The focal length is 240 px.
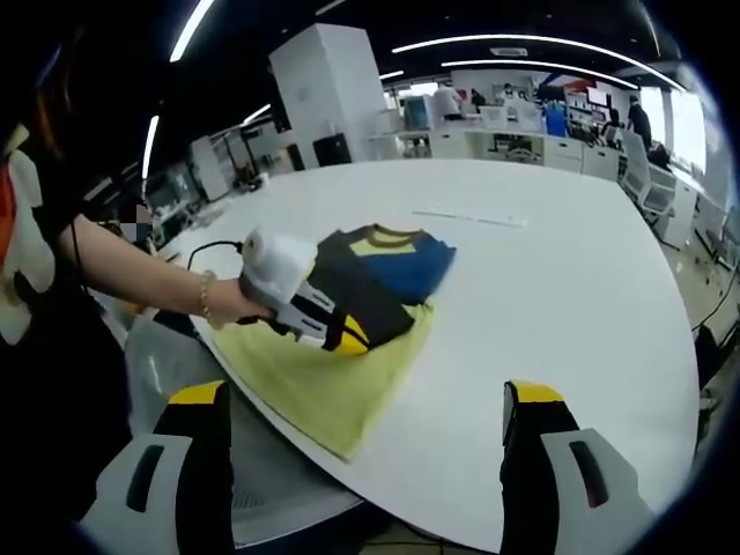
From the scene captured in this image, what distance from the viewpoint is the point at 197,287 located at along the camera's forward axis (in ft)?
0.792

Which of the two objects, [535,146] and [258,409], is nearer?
[258,409]

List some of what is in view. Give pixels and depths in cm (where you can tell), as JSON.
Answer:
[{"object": "round white worktop", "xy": [555, 289], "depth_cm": 30.9}, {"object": "brown neck band", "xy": [394, 239]}]

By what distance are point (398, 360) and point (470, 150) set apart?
2.493 meters

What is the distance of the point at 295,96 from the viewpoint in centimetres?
257.4

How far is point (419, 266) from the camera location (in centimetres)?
43.5

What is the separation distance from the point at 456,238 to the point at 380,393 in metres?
0.356

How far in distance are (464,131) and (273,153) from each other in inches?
182.67

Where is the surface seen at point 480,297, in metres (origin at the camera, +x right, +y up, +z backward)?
(0.178, -0.029, -0.349)

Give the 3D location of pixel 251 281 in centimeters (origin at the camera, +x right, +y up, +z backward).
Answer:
(-11.7, -0.3, -23.4)

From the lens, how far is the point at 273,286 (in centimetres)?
23.6

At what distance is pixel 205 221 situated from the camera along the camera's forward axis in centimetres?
127.4

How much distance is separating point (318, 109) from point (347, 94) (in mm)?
427

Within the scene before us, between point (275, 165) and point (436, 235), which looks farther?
point (275, 165)

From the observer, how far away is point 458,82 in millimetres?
4403

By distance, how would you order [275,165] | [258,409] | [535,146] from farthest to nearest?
[275,165], [535,146], [258,409]

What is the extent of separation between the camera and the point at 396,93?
15.200 ft

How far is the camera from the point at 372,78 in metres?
2.574
